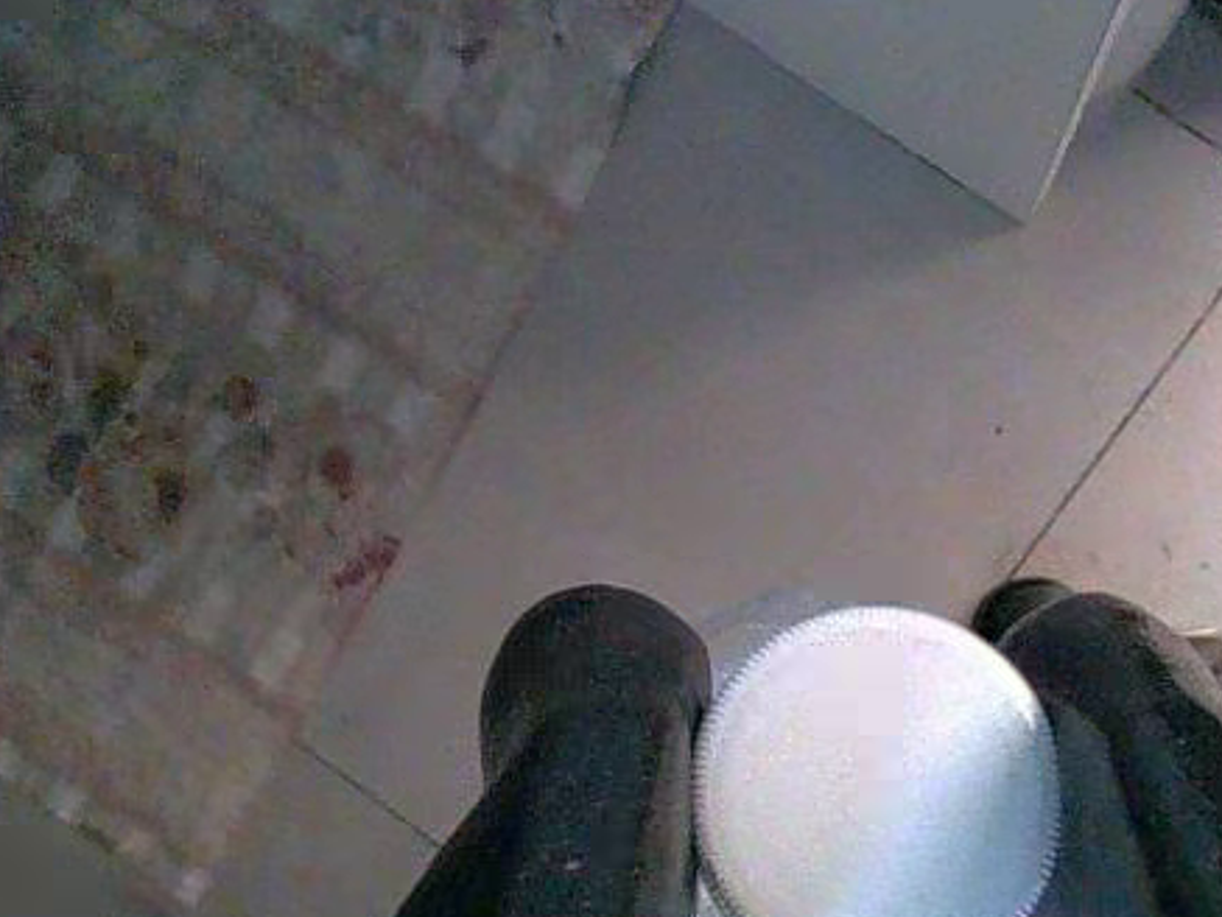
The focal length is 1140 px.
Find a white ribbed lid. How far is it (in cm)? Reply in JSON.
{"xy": [876, 798], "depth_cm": 8.3}
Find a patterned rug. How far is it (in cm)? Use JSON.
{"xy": [230, 208], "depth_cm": 67.1}
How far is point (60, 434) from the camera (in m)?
0.705
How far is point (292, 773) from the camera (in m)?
0.712
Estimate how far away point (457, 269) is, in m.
0.659
